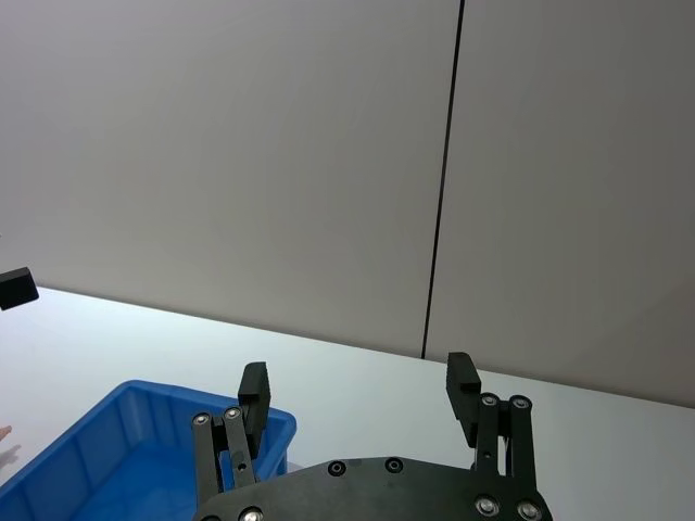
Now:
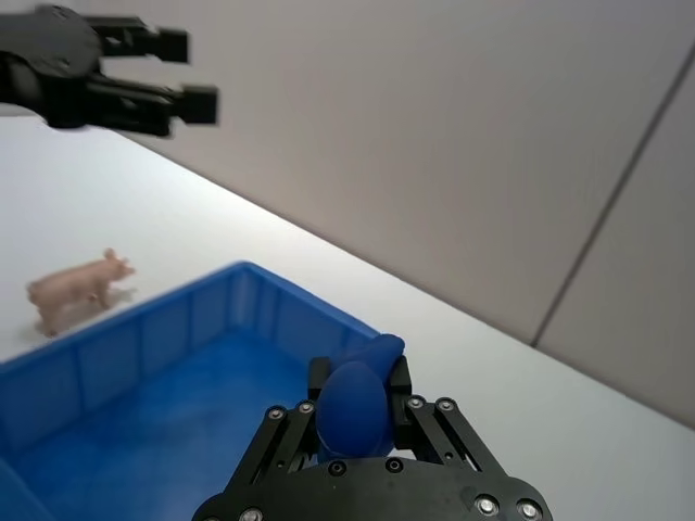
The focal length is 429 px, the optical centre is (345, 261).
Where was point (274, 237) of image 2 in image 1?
[161, 334]
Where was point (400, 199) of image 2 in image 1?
[269, 264]
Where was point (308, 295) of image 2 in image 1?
[197, 393]
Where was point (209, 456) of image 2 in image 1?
out of view
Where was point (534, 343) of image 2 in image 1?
[423, 354]
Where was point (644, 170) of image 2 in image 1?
[451, 192]
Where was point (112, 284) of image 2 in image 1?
out of view
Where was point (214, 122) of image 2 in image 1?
[34, 295]
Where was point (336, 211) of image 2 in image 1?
[215, 290]
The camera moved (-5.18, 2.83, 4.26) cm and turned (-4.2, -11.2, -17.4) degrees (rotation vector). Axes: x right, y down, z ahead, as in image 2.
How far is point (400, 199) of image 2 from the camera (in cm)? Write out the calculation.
Match in image 1: (269, 264)
Lens distortion: small
With the camera's turn undone = (269, 264) rotated by (4.2, 11.2, 17.4) degrees = (360, 223)
Shift in x = 360 - 400 = -40 px
Pixels from centre = 360 - 345 = 15 px
Depth = (focal length · move right - pixels from centre · move ahead) / shift = (429 · (-5.18) - 15 · 4.26) / (-40) = (-2222.22 - 63.9) / (-40) = -2286.12 / (-40) = 57.2 cm
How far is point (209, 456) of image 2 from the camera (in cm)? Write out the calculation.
Match in image 1: out of view, so can't triangulate
Depth ≈ 30.3 cm
